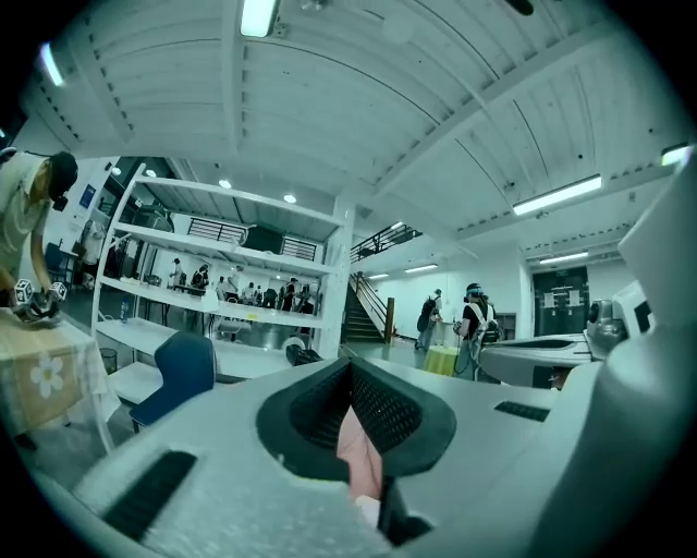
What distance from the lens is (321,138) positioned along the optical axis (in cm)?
148.2

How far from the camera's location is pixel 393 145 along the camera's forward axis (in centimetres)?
146.1

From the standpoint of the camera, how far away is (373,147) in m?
1.533

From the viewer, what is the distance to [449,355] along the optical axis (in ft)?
5.354

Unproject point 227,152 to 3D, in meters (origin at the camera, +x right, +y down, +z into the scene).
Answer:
(-1.507, -1.539, 1.463)

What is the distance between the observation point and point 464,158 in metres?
1.371

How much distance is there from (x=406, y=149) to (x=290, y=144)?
1324mm

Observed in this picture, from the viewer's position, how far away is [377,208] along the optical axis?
88.95 inches

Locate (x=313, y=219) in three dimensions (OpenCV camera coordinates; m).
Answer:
(-0.298, -0.472, 1.314)

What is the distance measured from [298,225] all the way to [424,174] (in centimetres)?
166.3

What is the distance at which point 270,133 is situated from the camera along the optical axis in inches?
54.73

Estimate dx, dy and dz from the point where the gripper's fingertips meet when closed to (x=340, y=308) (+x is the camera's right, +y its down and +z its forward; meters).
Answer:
(-0.092, 0.272, 1.495)

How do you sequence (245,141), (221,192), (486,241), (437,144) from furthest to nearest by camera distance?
(486,241), (245,141), (437,144), (221,192)

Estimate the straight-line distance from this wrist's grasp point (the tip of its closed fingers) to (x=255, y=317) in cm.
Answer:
109.4

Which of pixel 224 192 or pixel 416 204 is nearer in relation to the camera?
pixel 224 192

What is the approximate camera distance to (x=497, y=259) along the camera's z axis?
2916 millimetres

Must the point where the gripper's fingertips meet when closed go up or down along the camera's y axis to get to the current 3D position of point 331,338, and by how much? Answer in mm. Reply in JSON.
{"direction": "down", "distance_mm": 546}

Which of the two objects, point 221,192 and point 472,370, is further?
point 472,370

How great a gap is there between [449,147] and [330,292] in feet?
6.441

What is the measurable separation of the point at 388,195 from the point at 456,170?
3.273 ft

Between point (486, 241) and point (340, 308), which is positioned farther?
point (486, 241)

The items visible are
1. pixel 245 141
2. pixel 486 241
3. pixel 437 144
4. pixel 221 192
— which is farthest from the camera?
pixel 486 241

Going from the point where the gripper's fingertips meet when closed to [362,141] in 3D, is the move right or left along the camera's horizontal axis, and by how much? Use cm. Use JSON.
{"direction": "right", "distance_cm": 13.4}

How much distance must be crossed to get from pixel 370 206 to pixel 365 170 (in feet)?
1.638

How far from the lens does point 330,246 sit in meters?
1.629

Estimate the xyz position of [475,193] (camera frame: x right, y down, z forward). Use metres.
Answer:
(1.771, -1.160, 1.824)

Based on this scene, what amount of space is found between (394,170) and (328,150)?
0.816 meters
